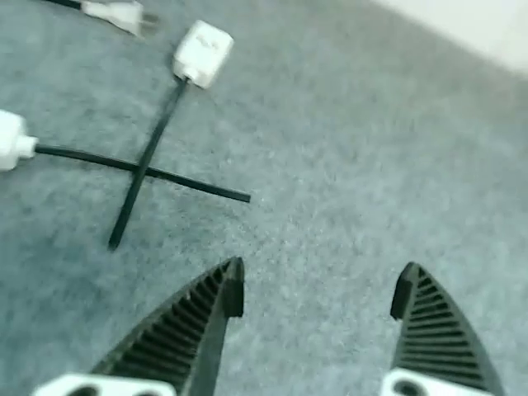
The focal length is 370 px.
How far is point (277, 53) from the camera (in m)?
0.315
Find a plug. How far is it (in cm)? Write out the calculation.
Position in the image: (200, 55)
Edges: (182, 42), (221, 66)
Size in pixels = √((221 − 182)² + (66 − 42)²) = 46 px
Physical size ≈ 3.1 cm
Depth = focal length × physical size / size in pixels = 370 × 3.1 / 46 = 24.9 cm
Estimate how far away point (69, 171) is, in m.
0.215
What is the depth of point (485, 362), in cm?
8.1
